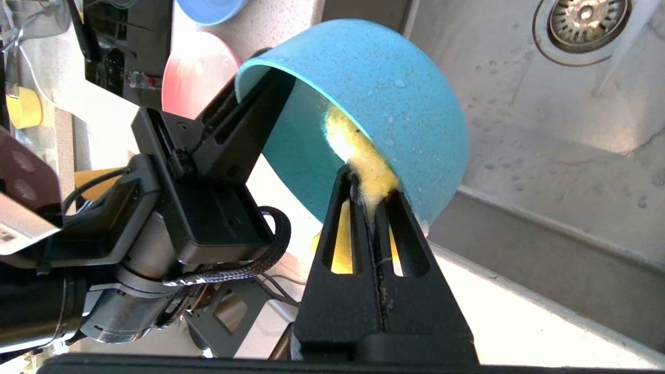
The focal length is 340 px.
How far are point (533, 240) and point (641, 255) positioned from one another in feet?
0.39

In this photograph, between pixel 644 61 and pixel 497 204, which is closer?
pixel 644 61

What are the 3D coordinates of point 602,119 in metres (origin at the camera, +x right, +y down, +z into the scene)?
(0.335, -0.087, 0.412)

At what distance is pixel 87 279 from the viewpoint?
0.19 meters

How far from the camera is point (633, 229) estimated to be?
1.347ft

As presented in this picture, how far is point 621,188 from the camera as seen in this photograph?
411mm

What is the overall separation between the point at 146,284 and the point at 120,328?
4.1 cm

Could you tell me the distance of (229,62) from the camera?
45.4 cm

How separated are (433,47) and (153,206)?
1.557 feet

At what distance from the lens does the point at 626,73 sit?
0.39m

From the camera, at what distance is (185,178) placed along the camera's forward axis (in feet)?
0.58

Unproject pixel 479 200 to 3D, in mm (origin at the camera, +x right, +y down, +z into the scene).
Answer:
(221, 18, 508)

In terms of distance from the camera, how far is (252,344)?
1.625 ft

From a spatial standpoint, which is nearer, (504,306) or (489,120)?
(504,306)

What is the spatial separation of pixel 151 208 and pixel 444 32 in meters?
0.48

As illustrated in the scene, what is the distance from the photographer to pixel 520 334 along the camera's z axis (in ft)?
1.04
